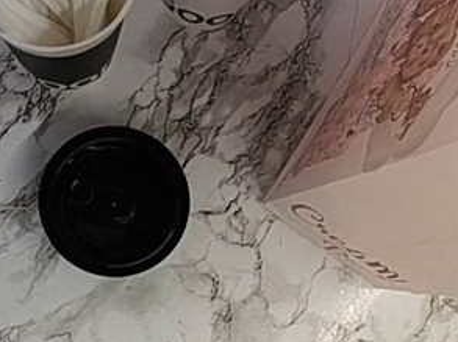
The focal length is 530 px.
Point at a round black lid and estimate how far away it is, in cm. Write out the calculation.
Location: (114, 188)
Endpoints: (39, 201), (188, 201)
Size in pixels = 188 - 39 = 149 px
Real size ~ 8.8 cm
Depth = focal length * real size / size in pixels = 530 * 8.8 / 149 = 31.3 cm
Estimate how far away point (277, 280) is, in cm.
33.8
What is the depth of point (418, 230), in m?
0.220
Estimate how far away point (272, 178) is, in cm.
35.7
